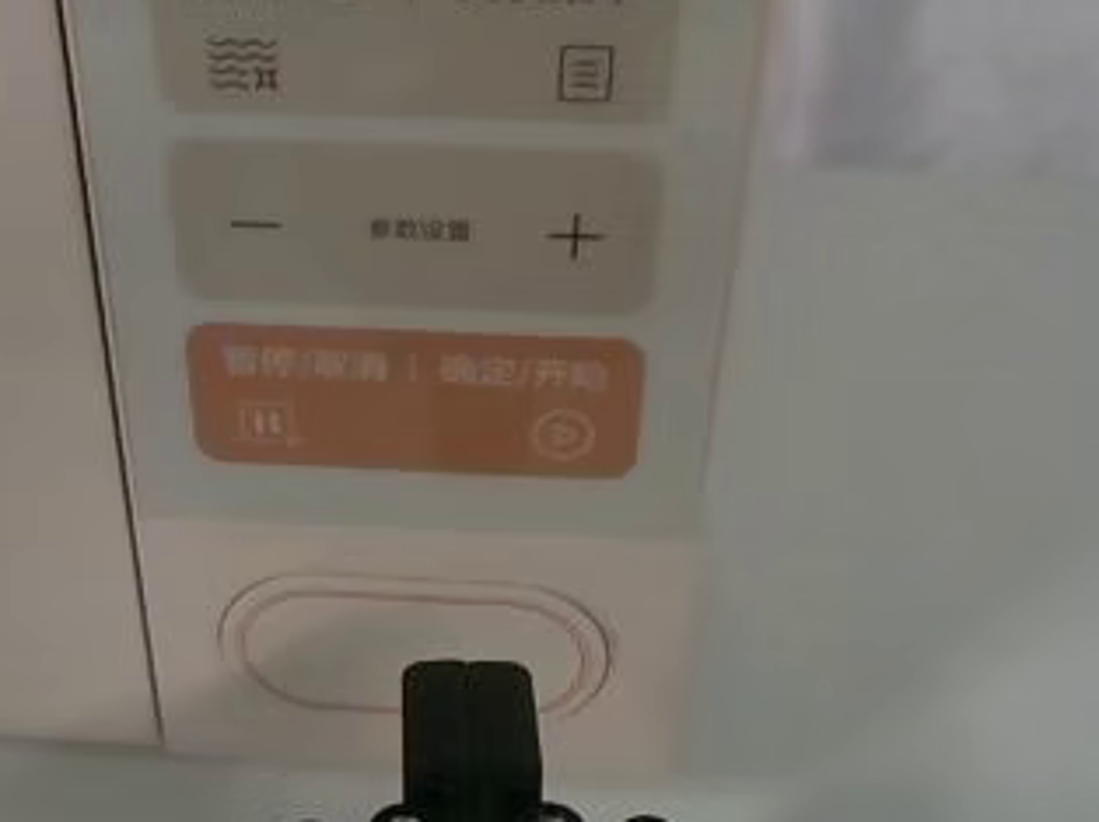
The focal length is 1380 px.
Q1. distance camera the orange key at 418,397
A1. 177 mm

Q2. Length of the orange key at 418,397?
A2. 58 mm

